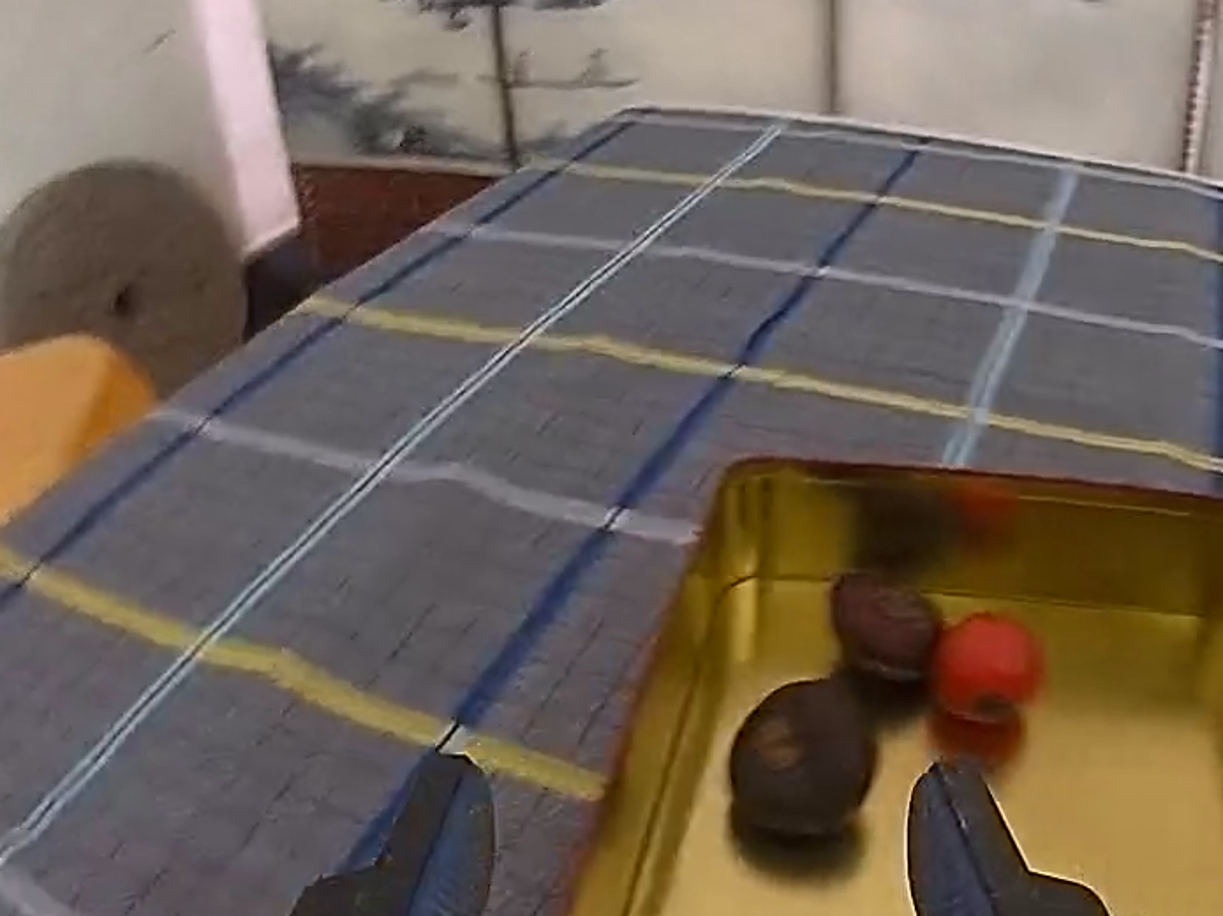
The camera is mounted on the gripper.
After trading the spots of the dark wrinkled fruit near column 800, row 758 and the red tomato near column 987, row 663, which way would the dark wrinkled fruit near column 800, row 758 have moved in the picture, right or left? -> Right
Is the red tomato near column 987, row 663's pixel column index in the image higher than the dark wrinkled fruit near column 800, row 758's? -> Yes
